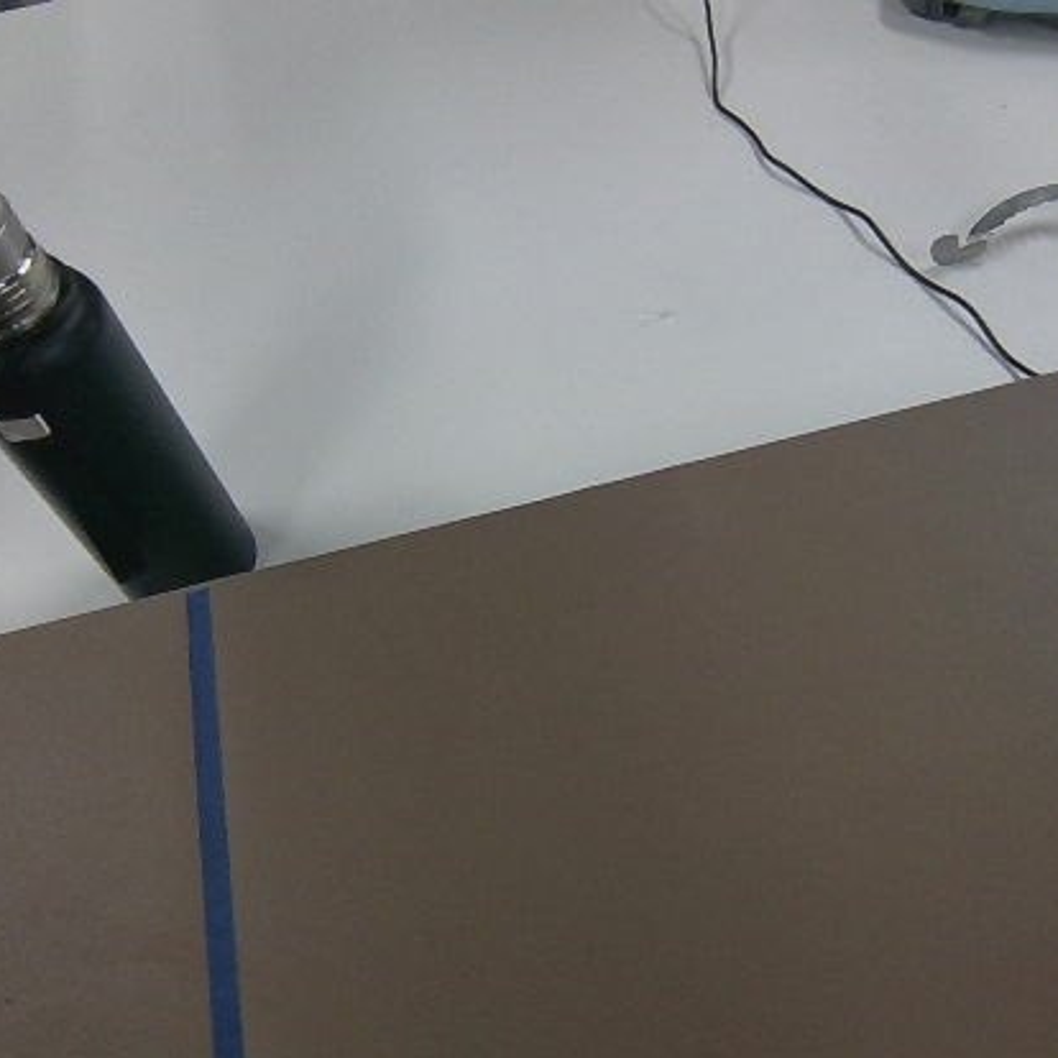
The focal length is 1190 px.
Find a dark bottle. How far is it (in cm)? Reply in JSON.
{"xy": [67, 410], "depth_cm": 49.8}
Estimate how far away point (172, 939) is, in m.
0.42
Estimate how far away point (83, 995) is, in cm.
41.1
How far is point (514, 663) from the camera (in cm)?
47.1
